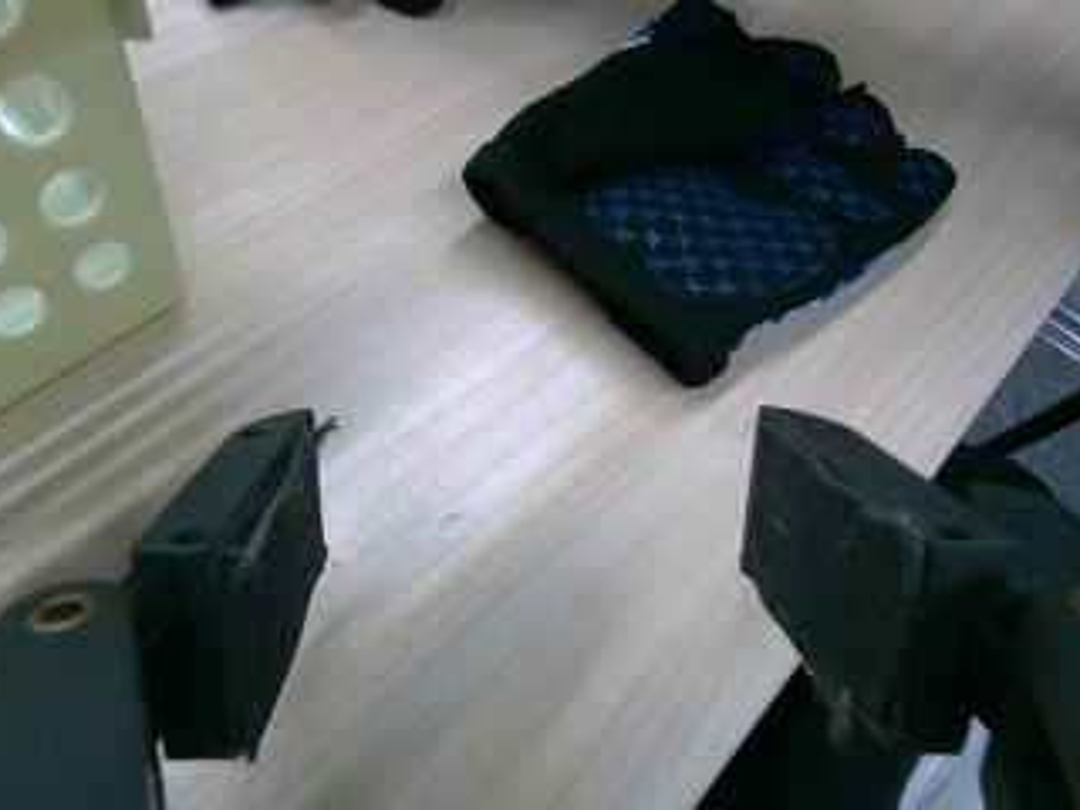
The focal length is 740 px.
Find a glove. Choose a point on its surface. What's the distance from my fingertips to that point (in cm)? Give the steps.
Where the fingertips would meet: at (542, 454), depth ≈ 11.4 cm
Glove: at (713, 180), depth ≈ 16.9 cm
Forward = object depth - fingertip depth = 16.9 - 11.4 = 5.5 cm
Right of the fingertips ≈ 4.4 cm
Down from the fingertips ≈ -5.9 cm
Total distance = √(forward² + right² + down²) = √(5.5² + 4.4² + (-5.9)²) = 9.2 cm
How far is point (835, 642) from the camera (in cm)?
7.5
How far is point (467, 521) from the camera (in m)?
0.128
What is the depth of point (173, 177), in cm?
16.2
